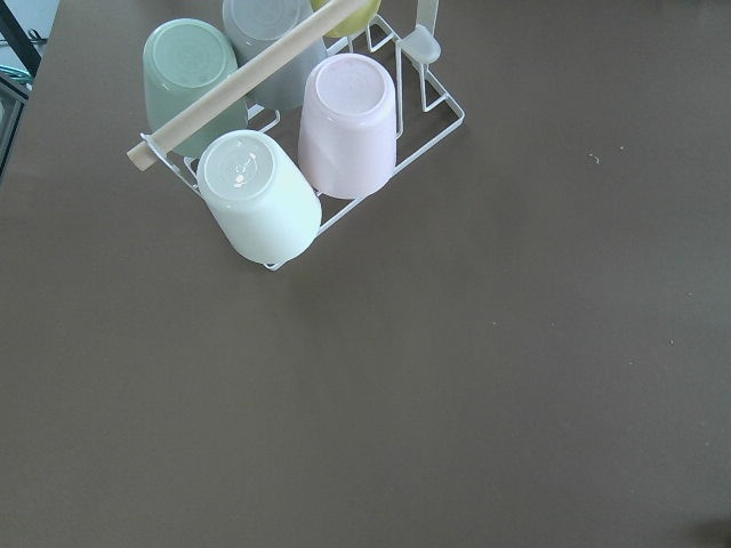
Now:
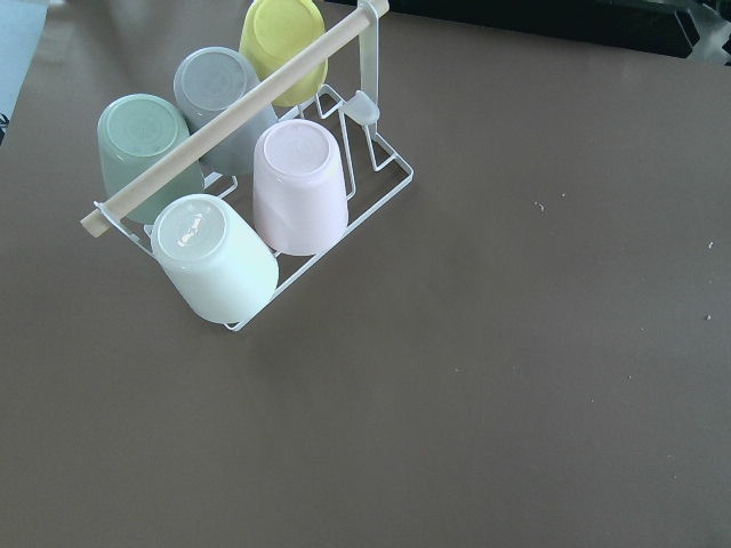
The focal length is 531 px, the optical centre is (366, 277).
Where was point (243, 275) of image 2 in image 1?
[288, 217]
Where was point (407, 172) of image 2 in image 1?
[457, 115]
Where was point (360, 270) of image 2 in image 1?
[402, 215]
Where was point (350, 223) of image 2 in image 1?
[395, 166]
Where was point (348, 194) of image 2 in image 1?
[396, 135]
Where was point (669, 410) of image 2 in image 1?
[709, 378]
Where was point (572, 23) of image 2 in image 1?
out of view
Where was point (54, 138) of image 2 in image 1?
[94, 61]
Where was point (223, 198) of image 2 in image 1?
[266, 132]
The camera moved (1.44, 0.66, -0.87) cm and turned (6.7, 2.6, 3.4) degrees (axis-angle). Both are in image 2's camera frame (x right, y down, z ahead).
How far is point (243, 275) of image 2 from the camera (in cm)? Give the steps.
In image 1: (288, 217)
Lens distortion: small
With the camera's turn undone = (288, 217) rotated by (-6.7, -2.6, -3.4) degrees = (262, 285)
Disparity in x = 262 - 243 = 19 px
Pixels from centre = 262 - 366 = -104 px
Depth = (focal length × move right - pixels from centre × move ahead) / disparity = (531 × 1.44 - (-104) × (-0.87)) / 19 = (764.64 - 90.48) / 19 = 674.16 / 19 = 35.5 cm
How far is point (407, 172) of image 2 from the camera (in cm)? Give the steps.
In image 1: (457, 115)
Lens distortion: small
With the camera's turn undone = (457, 115) rotated by (-6.7, -2.6, -3.4) degrees = (423, 177)
Disparity in x = 423 - 407 = 16 px
Pixels from centre = 423 - 366 = 57 px
Depth = (focal length × move right - pixels from centre × move ahead) / disparity = (531 × 1.44 - 57 × (-0.87)) / 16 = (764.64 - (-49.59)) / 16 = 814.23 / 16 = 50.9 cm
